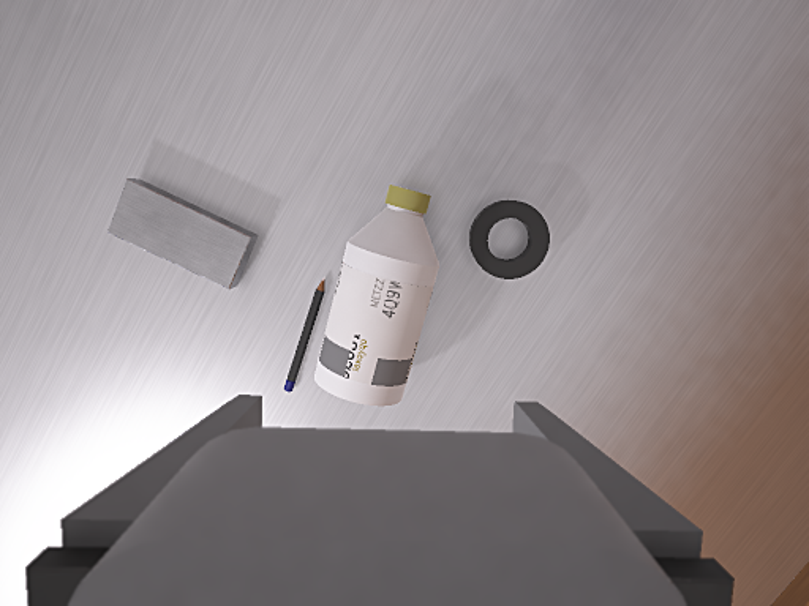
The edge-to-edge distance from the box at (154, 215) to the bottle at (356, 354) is 7.3cm.
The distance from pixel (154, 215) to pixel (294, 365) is 15.3cm.
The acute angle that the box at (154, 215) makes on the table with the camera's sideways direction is 25°.
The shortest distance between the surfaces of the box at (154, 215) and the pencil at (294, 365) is 5.7cm.
